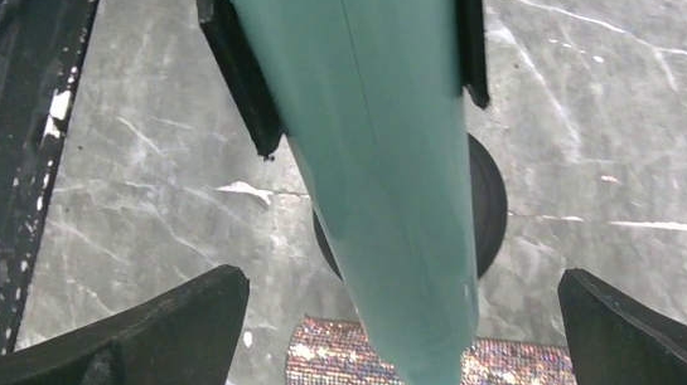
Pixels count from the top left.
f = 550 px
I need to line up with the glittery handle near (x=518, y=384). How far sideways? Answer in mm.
Just about 53 mm right.

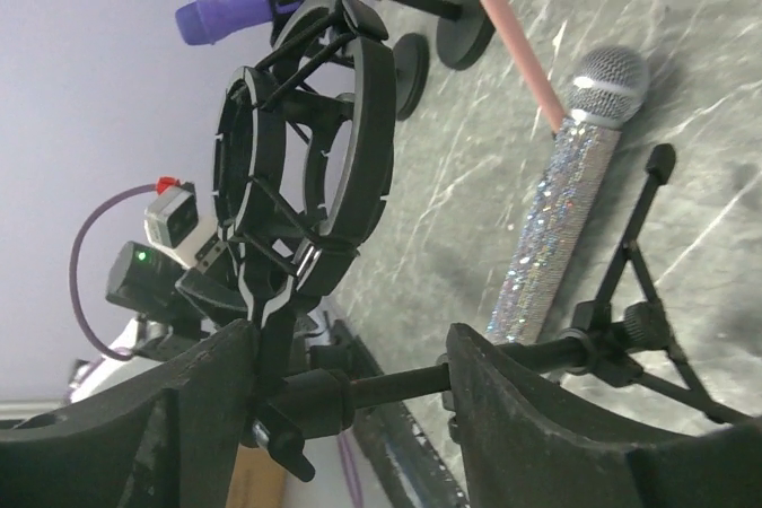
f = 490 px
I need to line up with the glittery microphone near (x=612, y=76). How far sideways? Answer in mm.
Just about 156 mm right.

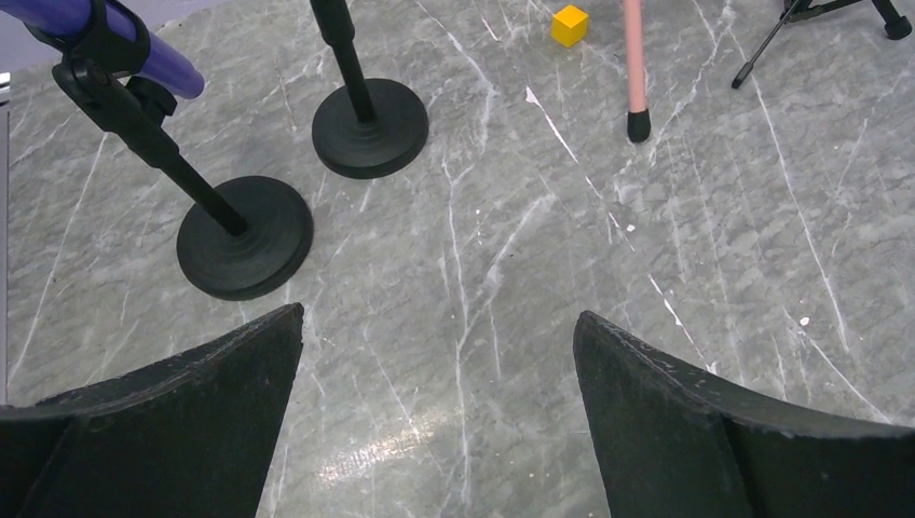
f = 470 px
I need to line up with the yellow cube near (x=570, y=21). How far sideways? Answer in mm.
Just about 114 mm right.

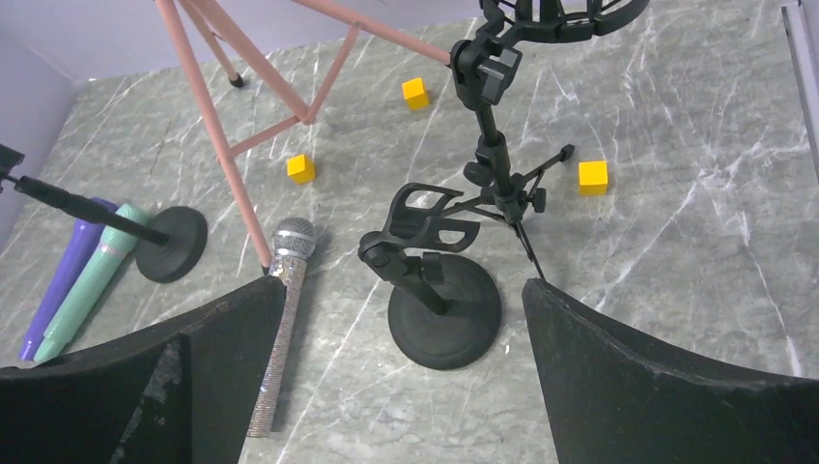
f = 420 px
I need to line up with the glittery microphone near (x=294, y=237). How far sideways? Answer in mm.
Just about 131 mm left.

